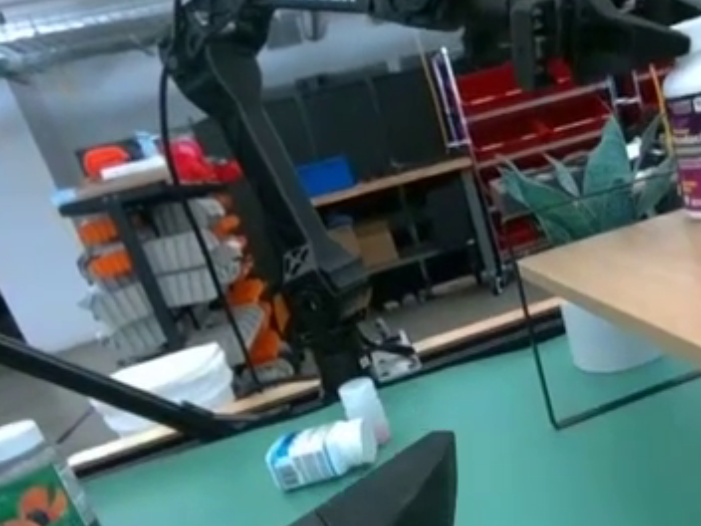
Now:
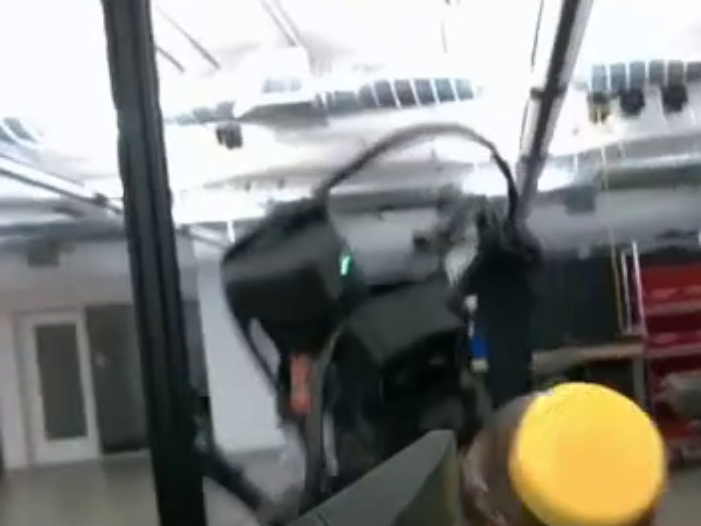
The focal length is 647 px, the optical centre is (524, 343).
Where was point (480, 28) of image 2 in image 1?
out of view
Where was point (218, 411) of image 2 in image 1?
[15, 307]
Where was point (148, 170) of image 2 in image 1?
out of view
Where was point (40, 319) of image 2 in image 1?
out of view
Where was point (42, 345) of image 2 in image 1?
out of view
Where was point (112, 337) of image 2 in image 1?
out of view
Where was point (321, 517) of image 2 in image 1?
on the gripper
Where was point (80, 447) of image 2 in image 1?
out of view
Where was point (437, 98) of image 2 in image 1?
out of view
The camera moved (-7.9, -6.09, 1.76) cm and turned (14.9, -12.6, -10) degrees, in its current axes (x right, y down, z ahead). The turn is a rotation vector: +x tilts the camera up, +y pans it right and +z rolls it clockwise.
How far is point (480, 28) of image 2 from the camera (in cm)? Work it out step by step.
Match in image 1: out of view, so can't triangulate
Depth by eye ≈ 349.4 cm
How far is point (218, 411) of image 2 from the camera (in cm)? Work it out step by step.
Match in image 1: (15, 307)
Lens distortion: small
With the camera's turn undone = (15, 307) rotated by (-14.9, 12.6, 10) degrees = (211, 404)
Parallax in x = 211 - 218 = -7 px, too small to triangulate
Depth by eye ≈ 486.7 cm
